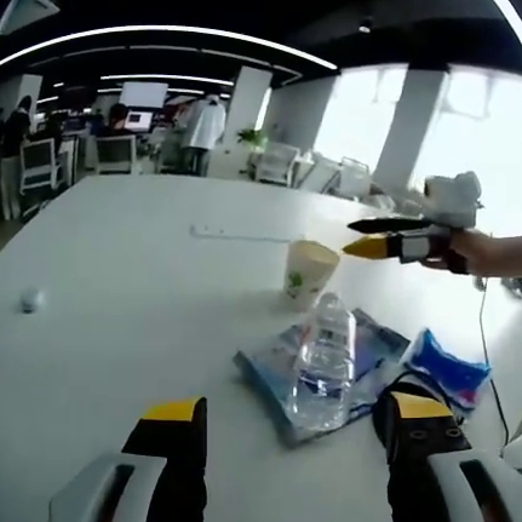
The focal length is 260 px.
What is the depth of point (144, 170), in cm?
225.2
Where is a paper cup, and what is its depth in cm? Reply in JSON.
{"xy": [310, 264], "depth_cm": 33.0}
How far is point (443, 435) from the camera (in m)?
0.07
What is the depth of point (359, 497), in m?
0.16
